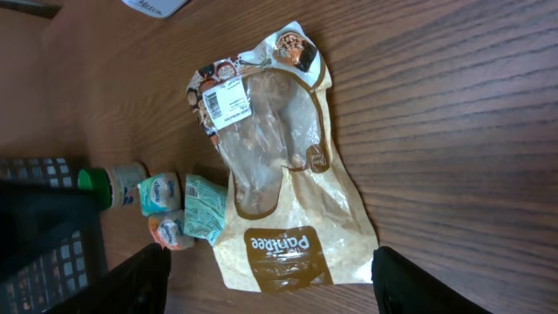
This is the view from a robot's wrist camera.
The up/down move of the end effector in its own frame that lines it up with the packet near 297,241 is 8.6 centimetres down.
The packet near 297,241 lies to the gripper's right.
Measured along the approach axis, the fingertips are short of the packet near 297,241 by 10.7 centimetres.
